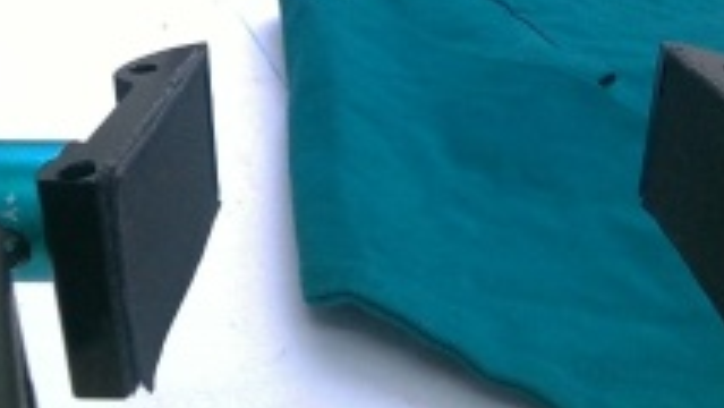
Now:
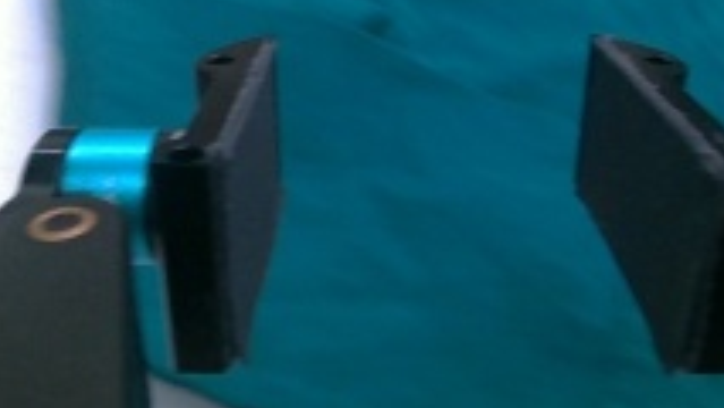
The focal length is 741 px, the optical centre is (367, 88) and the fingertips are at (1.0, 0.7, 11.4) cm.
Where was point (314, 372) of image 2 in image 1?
[573, 367]
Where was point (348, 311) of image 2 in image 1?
[599, 319]
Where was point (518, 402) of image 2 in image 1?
out of view
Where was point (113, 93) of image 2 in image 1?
[361, 106]
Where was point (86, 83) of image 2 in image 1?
[339, 95]
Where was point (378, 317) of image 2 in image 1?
[632, 330]
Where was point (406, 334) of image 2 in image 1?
[664, 350]
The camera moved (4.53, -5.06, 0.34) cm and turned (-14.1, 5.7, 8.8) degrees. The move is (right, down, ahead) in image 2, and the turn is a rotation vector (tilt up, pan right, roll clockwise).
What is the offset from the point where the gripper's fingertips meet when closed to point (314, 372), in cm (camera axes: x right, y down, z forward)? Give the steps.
Same point in image 1: (573, 367)
Lens distortion: small
Without the rotation = (573, 367) rotated by (14.1, -5.7, -8.8) degrees = (510, 143)
Disparity in y = 143 − 372 = -229 px
Pixels from centre = 143 − 88 = 55 px
Depth = (focal length × move down − pixels from centre × move ahead) / disparity = (741 × (-5.06) − 55 × 0.34) / (-229) = (-3749.46 − 18.7) / (-229) = -3768.16 / (-229) = 16.5 cm
Right of the camera = (x − centre x) × depth / focal length = (314 − 367) × 16.5 / 741 = -1.2 cm
Down from the camera = (y − centre y) × depth / focal length = (372 − 88) × 16.5 / 741 = 6.3 cm
From the fingertips = (right, down, depth) − fingertips = (-1.2, 6.3, 16.5) − (1.0, 0.7, 11.4) = (-2.2, 5.6, 5.1) cm
If I closed now, would that point be between the fingertips? no
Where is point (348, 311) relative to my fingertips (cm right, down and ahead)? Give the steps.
Same point in image 1: (599, 319)
Lens distortion: small
Without the rotation = (599, 319) rotated by (14.1, -5.7, -8.8) degrees = (530, 97)
Disparity in y = 97 − 311 = -214 px
Pixels from centre = 97 − 88 = 9 px
Depth = (focal length × move down − pixels from centre × move ahead) / disparity = (741 × (-5.06) − 9 × 0.34) / (-214) = (-3749.46 − 3.06) / (-214) = -3752.52 / (-214) = 17.5 cm
Right of the camera = (x − centre x) × depth / focal length = (348 − 367) × 17.5 / 741 = -0.4 cm
Down from the camera = (y − centre y) × depth / focal length = (311 − 88) × 17.5 / 741 = 5.3 cm
From the fingertips = (right, down, depth) − fingertips = (-0.4, 5.3, 17.5) − (1.0, 0.7, 11.4) = (-1.4, 4.6, 6.1) cm
If I closed now, would that point be between the fingertips? no
